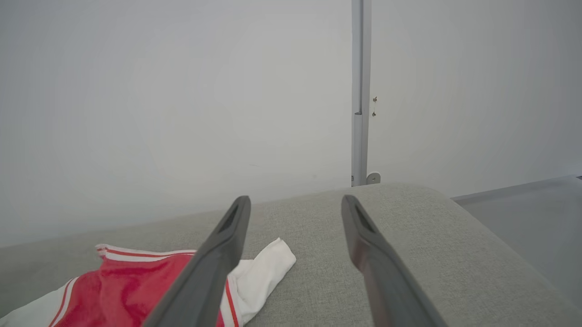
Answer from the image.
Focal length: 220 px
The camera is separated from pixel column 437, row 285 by 9.9 inches.
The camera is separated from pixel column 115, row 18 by 15.8 inches.
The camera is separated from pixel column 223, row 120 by 19.7 inches.
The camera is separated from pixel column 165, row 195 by 21.2 inches.
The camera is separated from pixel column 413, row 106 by 23.9 inches.
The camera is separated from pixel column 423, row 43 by 21.5 inches.
